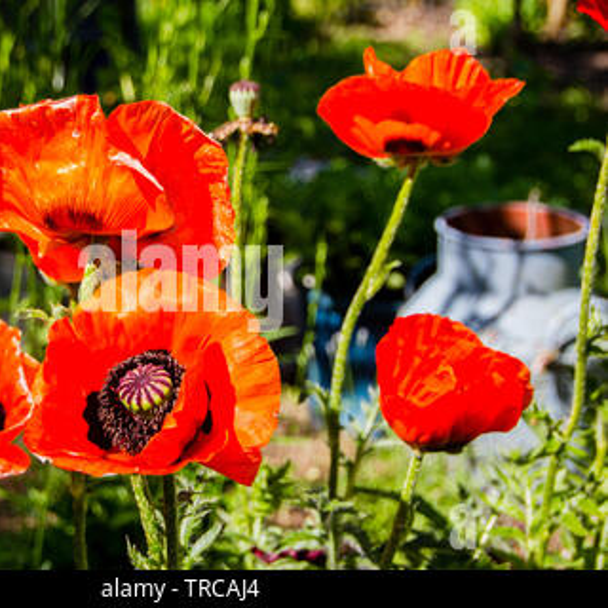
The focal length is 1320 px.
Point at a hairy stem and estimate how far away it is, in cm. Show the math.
Position in the image: (354, 318)
Endpoints: (331, 496), (415, 166)
Span in pixels = √((415 - 331)² + (496 - 166)²) = 341 px
Physical span ≈ 17.7 cm
Depth = focal length · physical span / span in pixels = 1320 · 17.7 / 341 = 68.5 cm
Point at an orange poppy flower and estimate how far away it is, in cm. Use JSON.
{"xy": [97, 181], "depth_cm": 58.9}
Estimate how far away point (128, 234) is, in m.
0.603
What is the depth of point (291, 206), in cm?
169.6
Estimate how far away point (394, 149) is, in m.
0.666
